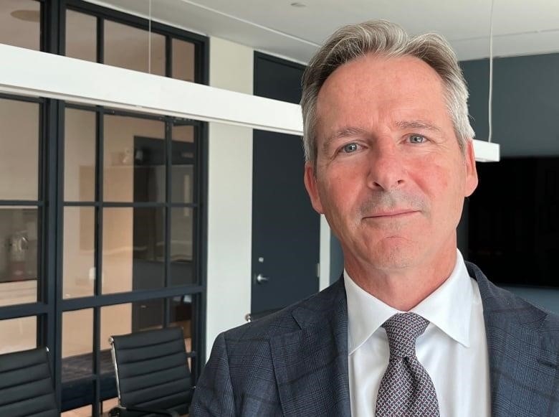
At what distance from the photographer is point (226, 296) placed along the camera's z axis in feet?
19.6

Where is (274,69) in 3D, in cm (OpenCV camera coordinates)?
(-5, -134, 655)

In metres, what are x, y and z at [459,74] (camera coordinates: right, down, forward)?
(0.28, -0.21, 1.06)

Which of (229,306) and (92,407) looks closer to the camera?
(92,407)

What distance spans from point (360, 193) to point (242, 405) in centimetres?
34

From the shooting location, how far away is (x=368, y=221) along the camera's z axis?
92 centimetres

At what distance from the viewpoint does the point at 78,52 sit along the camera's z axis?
4711mm

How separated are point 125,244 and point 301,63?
2904mm

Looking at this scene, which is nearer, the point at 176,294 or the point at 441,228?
the point at 441,228

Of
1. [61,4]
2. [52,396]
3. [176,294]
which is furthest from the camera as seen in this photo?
[176,294]

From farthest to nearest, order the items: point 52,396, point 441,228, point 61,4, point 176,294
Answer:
point 176,294
point 61,4
point 52,396
point 441,228

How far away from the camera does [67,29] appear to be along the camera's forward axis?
15.3 feet

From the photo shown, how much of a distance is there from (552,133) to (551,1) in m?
1.92

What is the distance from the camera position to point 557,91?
6391 millimetres

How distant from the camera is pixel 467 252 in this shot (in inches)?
267

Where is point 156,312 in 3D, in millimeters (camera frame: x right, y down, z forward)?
(-983, 831, 5453)

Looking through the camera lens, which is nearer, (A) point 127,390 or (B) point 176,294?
(A) point 127,390

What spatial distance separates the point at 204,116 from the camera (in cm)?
277

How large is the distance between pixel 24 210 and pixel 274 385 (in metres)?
3.84

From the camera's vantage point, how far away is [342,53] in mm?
1021

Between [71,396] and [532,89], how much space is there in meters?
4.91

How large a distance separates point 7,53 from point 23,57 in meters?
0.05

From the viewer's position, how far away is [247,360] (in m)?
1.02
